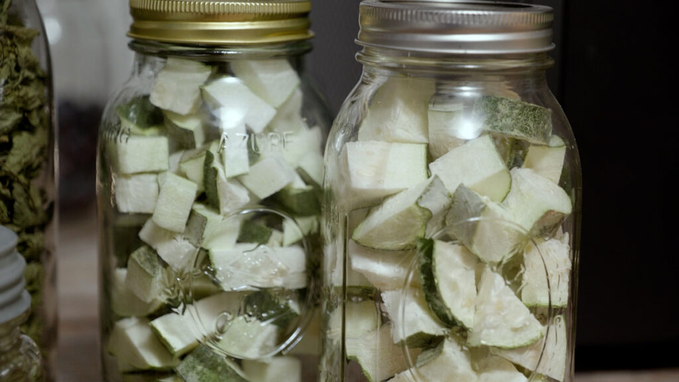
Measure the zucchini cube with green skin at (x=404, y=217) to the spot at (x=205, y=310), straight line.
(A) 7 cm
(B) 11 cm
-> B
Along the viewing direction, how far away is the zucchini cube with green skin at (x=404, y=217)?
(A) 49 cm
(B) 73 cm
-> A
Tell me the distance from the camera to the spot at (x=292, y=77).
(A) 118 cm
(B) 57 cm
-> B
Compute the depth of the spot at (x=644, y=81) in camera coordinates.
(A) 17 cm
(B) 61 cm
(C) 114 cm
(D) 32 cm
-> B
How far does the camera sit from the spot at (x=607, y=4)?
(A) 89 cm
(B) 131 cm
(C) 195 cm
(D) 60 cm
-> D
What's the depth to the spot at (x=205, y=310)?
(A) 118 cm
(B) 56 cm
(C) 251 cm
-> B
